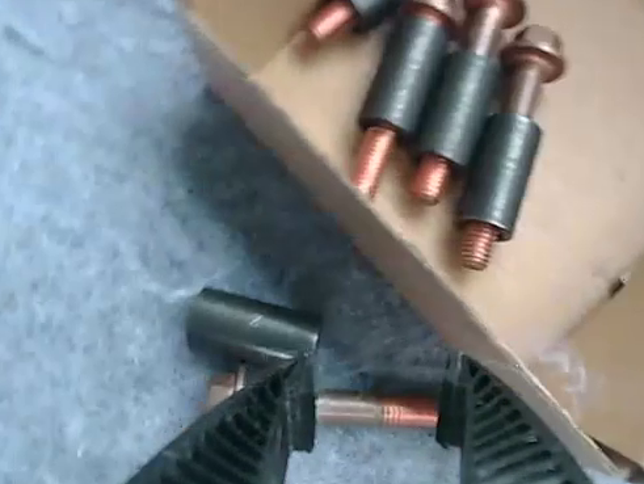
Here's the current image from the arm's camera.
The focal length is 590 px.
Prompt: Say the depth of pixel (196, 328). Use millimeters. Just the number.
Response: 159

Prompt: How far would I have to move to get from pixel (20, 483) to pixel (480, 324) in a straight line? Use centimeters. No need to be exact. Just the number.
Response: 13

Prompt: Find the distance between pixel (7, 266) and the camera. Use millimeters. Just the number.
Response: 177

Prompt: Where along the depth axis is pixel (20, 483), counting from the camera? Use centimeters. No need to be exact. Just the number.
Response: 16

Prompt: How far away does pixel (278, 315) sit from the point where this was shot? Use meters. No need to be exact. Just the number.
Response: 0.16

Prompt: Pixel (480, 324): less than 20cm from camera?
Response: Yes.

